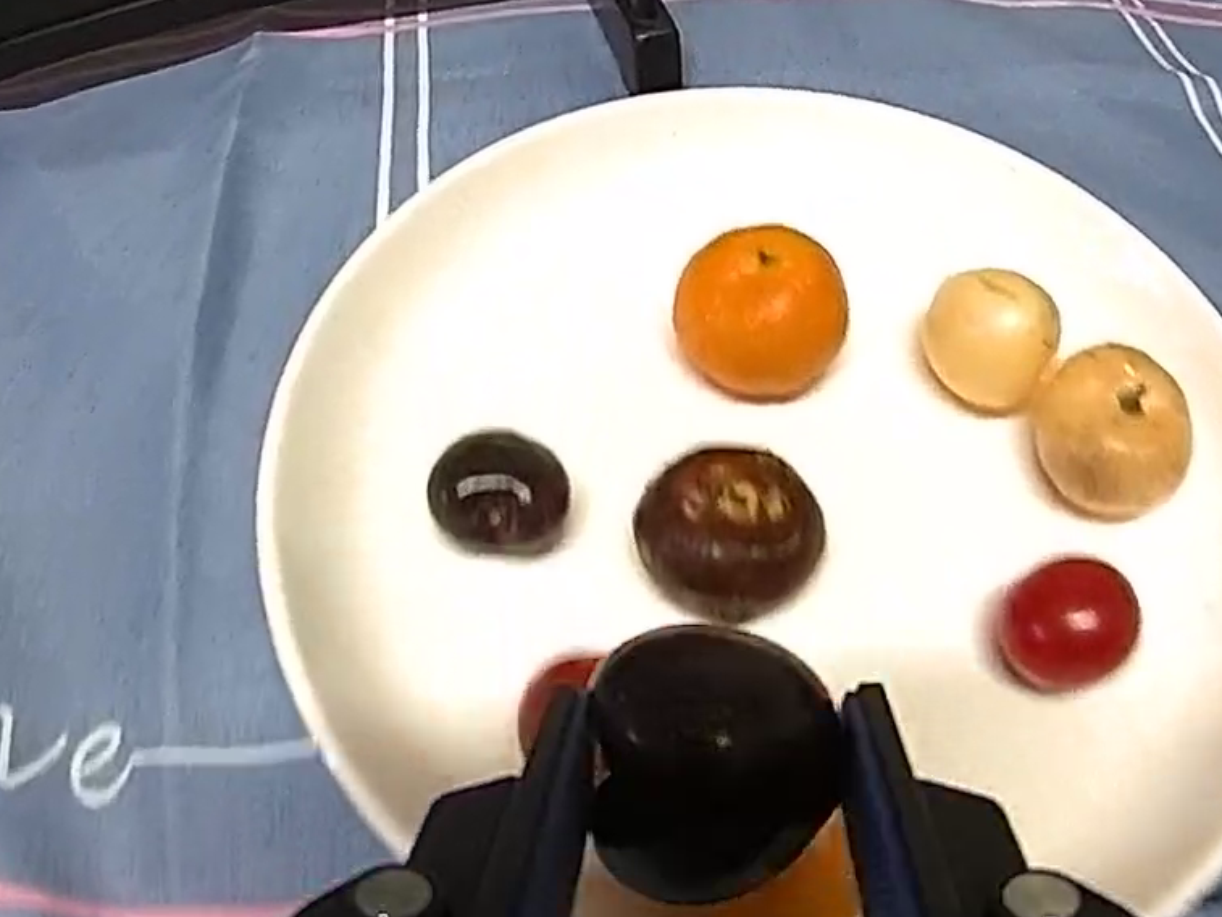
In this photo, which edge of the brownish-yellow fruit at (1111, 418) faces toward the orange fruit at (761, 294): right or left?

left

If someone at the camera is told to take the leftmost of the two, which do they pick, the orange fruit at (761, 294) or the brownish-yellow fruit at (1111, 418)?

the orange fruit

